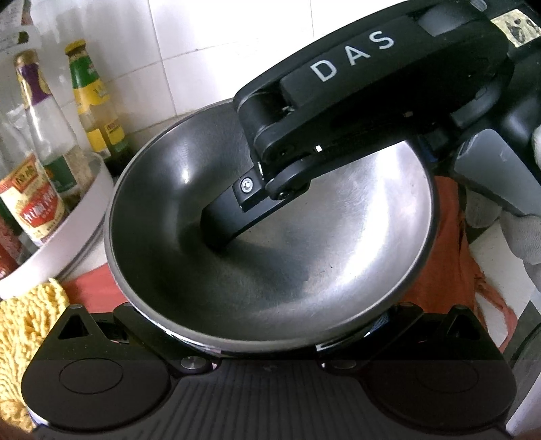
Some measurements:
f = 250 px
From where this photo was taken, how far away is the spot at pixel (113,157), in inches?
14.7 in
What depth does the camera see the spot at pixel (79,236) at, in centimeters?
25.4 cm
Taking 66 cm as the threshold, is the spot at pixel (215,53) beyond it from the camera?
No
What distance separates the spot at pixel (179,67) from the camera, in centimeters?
39.6 cm
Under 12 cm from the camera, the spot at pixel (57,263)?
No
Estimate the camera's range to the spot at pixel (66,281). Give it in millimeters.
237 mm
